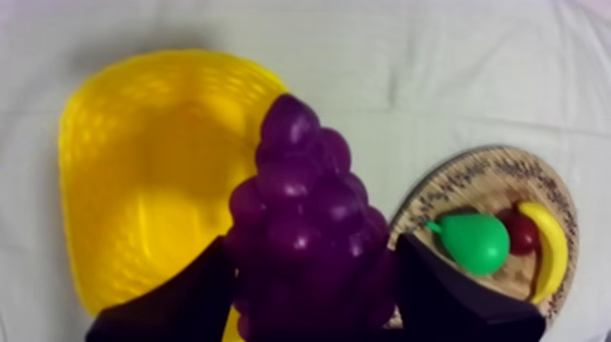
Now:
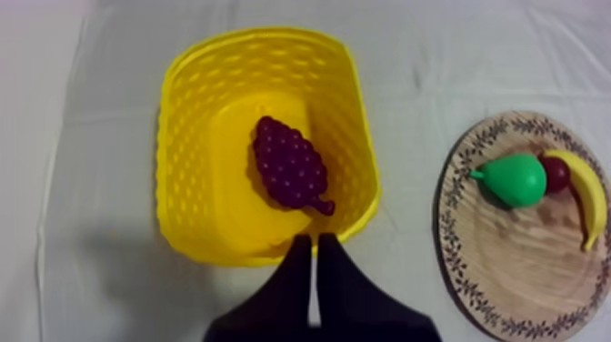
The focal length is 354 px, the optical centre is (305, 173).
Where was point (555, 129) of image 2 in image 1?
[542, 175]
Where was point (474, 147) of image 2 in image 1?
[440, 191]
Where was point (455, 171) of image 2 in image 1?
[411, 218]
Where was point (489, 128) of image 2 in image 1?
[466, 169]
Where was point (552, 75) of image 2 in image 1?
[562, 101]
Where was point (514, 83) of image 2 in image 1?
[514, 106]
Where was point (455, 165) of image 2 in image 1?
[411, 212]
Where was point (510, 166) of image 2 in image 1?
[472, 234]
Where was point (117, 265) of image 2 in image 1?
[55, 273]
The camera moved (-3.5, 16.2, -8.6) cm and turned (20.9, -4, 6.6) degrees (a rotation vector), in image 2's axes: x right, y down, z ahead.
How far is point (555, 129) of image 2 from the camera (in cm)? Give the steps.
In image 1: (542, 175)
Lens distortion: too large to triangulate
Estimated depth ≈ 42.4 cm
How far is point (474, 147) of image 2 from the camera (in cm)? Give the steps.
In image 1: (440, 191)
Lens distortion: too large to triangulate
Estimated depth ≈ 41.5 cm
